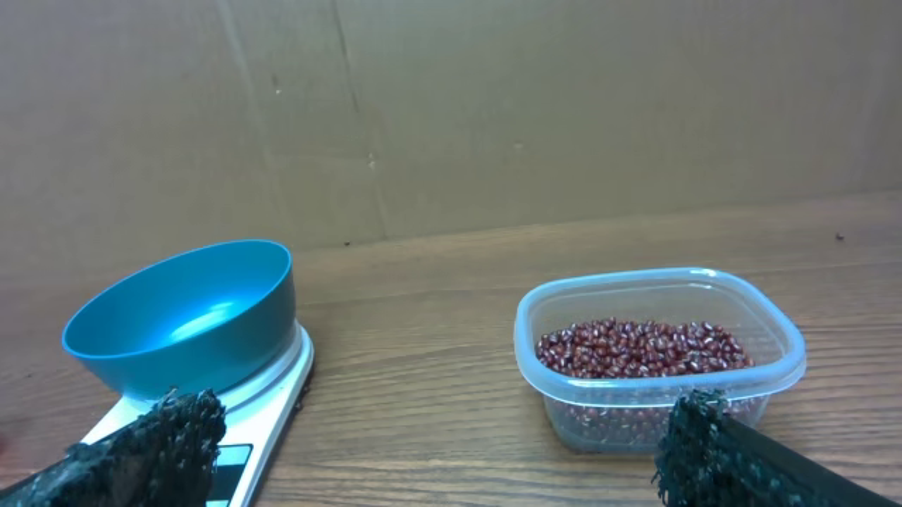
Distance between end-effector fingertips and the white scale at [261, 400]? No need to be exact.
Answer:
about 30 centimetres
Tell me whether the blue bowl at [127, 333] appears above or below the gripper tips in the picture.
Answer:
above
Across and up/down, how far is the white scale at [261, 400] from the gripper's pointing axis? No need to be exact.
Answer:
left by 14 centimetres, down by 18 centimetres
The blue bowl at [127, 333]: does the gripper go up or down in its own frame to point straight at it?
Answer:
down
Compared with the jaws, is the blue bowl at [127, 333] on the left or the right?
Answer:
left
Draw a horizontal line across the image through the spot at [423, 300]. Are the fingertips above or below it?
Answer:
below
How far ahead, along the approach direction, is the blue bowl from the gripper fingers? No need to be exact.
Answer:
about 25 centimetres
